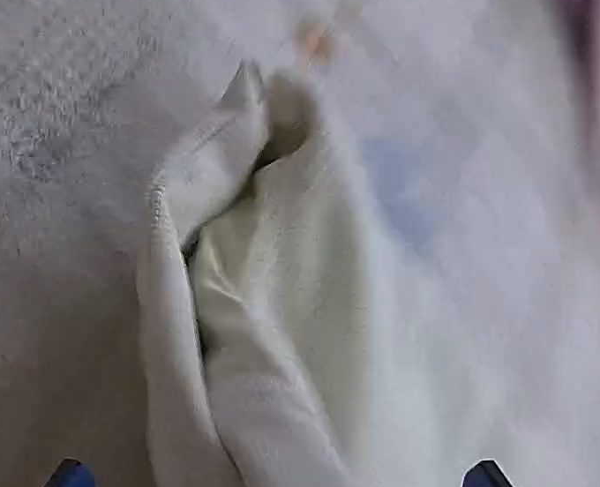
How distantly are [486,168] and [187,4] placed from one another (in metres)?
0.281

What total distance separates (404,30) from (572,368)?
381 mm

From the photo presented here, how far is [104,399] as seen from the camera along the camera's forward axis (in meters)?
0.223

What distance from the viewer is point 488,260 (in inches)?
16.65

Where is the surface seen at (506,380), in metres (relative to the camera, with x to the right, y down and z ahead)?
(0.175, 0.111, 0.424)

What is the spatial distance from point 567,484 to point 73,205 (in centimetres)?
55.8

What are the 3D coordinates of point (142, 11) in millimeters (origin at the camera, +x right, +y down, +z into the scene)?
(-80, -125, 260)

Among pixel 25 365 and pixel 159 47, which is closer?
pixel 25 365

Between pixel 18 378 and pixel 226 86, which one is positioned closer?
pixel 18 378

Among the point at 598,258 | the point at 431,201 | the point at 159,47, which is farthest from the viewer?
the point at 598,258

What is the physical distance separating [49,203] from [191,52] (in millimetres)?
113

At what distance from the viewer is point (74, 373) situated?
217mm

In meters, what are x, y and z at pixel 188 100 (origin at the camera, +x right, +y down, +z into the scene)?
(-0.057, -0.076, 0.272)

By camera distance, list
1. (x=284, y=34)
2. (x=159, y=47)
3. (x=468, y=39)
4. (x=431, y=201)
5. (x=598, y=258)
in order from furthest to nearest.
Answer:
1. (x=598, y=258)
2. (x=468, y=39)
3. (x=431, y=201)
4. (x=284, y=34)
5. (x=159, y=47)

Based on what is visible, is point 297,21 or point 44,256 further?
point 297,21

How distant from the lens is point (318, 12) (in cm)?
34.0

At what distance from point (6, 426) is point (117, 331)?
0.218 ft

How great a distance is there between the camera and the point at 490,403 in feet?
1.322

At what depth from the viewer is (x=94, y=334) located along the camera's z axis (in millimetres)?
226

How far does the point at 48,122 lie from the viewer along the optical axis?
0.226 metres

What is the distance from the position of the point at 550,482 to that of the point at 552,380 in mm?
107

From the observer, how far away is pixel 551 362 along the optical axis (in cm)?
48.5

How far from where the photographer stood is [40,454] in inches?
7.88
